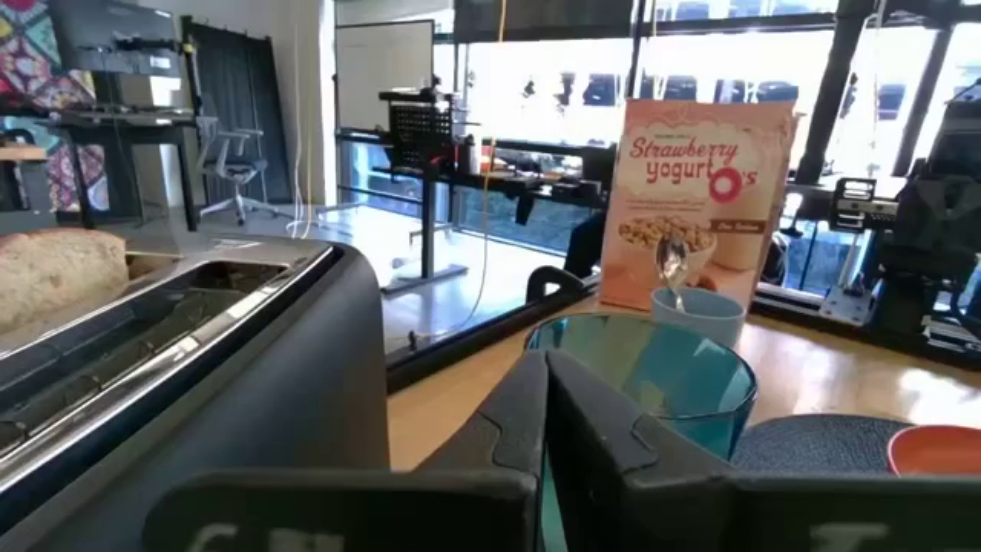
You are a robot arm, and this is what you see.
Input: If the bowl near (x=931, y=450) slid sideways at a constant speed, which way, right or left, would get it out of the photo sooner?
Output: right
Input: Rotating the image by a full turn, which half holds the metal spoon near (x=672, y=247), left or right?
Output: right
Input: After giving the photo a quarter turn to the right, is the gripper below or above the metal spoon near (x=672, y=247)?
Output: above
